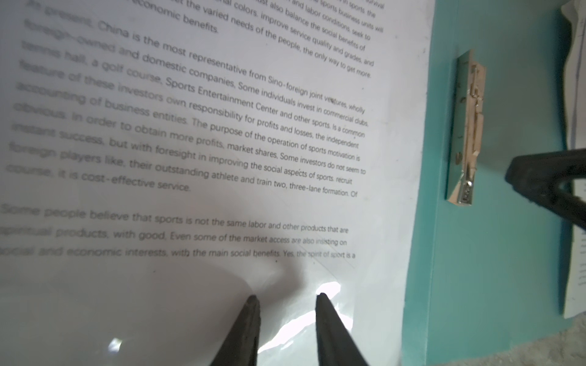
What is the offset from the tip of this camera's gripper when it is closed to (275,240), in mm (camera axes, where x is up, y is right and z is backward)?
(27, -5, -7)

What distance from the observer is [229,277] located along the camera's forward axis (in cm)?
9.4

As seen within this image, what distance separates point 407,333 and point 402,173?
97 millimetres

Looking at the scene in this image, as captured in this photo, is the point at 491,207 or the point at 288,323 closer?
the point at 288,323

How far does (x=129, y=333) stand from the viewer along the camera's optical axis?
0.263 ft

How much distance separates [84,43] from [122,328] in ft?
0.33

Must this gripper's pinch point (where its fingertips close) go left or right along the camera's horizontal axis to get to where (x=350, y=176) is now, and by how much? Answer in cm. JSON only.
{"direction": "right", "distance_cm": 3.6}

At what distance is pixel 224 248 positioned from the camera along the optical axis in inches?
3.64

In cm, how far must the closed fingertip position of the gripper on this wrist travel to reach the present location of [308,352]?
3.6

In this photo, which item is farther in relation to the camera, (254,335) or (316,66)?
(316,66)

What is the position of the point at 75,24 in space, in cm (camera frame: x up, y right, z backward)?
(5.4, -7.4, -7.2)

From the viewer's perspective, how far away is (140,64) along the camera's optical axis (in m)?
0.08

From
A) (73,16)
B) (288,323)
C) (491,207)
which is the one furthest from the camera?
(491,207)

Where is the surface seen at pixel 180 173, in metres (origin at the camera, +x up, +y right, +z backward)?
(0.006, -0.045, -0.085)

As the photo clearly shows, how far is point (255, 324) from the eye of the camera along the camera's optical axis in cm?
8.0

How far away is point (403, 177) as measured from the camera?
0.13 metres

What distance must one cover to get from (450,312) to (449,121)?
127 millimetres

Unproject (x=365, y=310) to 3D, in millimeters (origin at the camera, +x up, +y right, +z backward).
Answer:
(-67, 46, -121)

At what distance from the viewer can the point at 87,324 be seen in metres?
0.08

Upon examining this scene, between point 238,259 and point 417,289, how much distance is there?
12.0 centimetres

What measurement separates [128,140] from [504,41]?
26.7 cm

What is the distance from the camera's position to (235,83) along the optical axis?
0.09 meters

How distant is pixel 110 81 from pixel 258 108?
0.184 ft

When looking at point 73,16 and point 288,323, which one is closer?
point 73,16

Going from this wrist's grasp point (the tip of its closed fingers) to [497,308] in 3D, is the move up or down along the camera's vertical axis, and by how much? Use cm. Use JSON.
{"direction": "down", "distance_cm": 4.0}

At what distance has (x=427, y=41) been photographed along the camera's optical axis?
0.440 ft

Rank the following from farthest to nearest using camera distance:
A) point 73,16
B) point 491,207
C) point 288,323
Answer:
point 491,207
point 288,323
point 73,16
